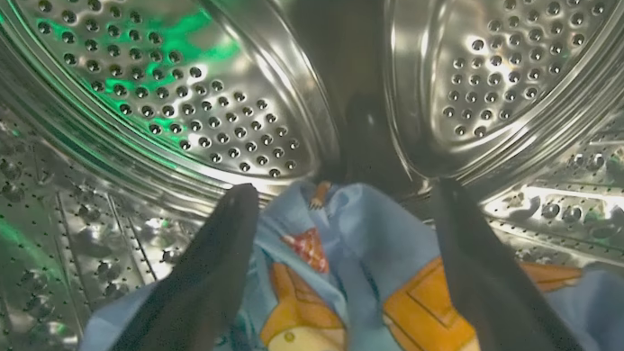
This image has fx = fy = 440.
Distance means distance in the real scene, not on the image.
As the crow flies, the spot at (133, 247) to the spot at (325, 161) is 16 cm.
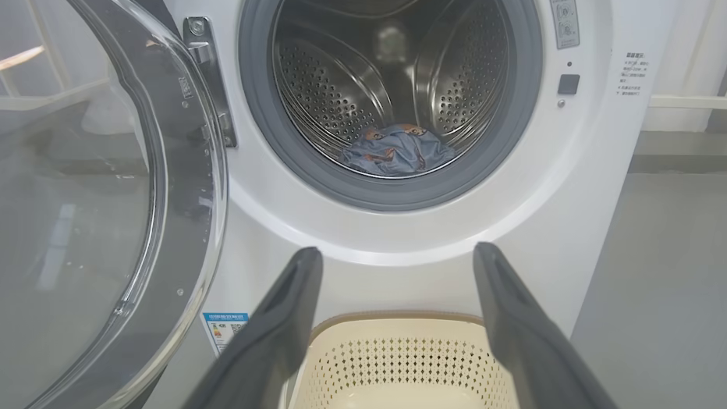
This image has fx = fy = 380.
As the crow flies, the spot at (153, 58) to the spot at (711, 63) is 167 cm.
